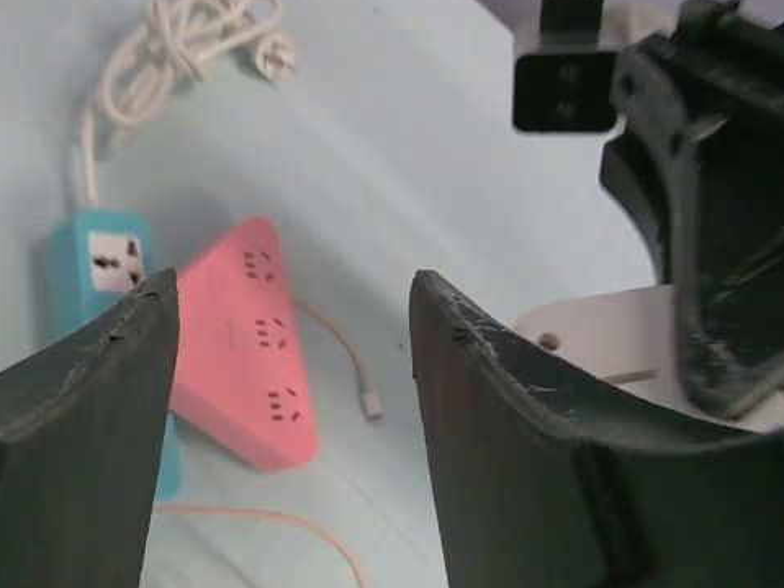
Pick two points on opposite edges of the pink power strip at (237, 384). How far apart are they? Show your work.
Actual size ≈ 12.4 cm
Edge pixels: (211, 248), (252, 463)
Size in the image = √((252 - 211)² + (463 - 248)²) = 219 px
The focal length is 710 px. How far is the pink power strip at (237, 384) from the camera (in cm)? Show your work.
Distance from the camera = focal length · actual size / size in the image = 710 · 12.4 / 219 = 40.2 cm
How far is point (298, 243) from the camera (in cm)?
49.1
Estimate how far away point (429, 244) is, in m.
0.529
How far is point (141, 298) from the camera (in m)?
0.122
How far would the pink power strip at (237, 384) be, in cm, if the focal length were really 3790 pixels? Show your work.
Distance from the camera = focal length · actual size / size in the image = 3790 · 12.4 / 219 = 214.6 cm
